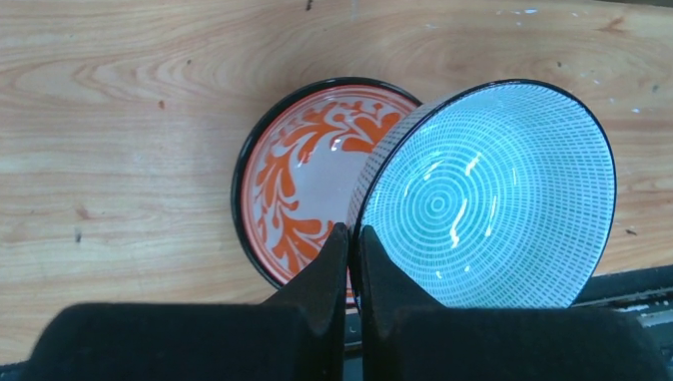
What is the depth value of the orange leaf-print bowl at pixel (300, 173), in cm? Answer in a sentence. Measured from the camera, the orange leaf-print bowl at pixel (300, 173) is 25.7 cm away.
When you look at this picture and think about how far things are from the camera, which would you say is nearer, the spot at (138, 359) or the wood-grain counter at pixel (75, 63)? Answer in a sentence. Looking at the spot at (138, 359) and the wood-grain counter at pixel (75, 63), what sits nearer the lens is the spot at (138, 359).
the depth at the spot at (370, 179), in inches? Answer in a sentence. The camera is separated from the spot at (370, 179) by 5.2 in.
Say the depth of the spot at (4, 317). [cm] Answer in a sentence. Measured from the camera, the spot at (4, 317) is 26.4 cm away.
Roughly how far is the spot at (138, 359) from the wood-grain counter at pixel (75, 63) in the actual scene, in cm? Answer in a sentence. In the real scene, the spot at (138, 359) and the wood-grain counter at pixel (75, 63) are separated by 26.6 cm, point to point.
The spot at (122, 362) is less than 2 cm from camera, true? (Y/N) N
